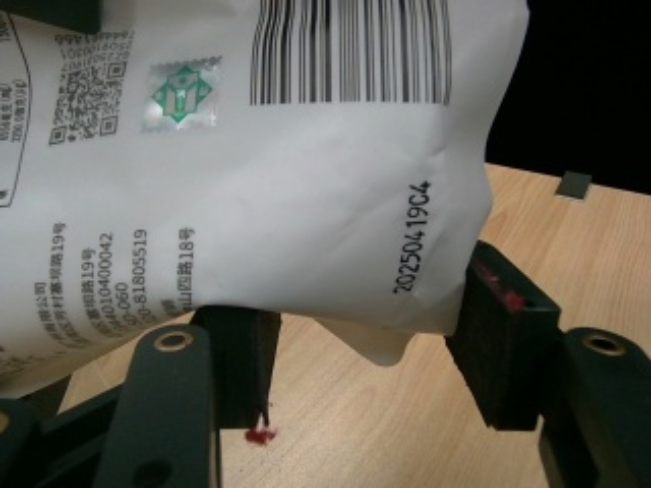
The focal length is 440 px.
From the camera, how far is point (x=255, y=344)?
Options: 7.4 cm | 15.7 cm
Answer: 7.4 cm
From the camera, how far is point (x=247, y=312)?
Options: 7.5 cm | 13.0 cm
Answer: 7.5 cm
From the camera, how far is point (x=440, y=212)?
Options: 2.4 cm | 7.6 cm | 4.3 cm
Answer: 7.6 cm
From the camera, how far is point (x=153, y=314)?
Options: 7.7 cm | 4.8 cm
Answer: 7.7 cm
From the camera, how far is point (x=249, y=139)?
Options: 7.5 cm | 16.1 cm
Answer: 7.5 cm
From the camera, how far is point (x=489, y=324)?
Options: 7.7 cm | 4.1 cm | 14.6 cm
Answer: 7.7 cm
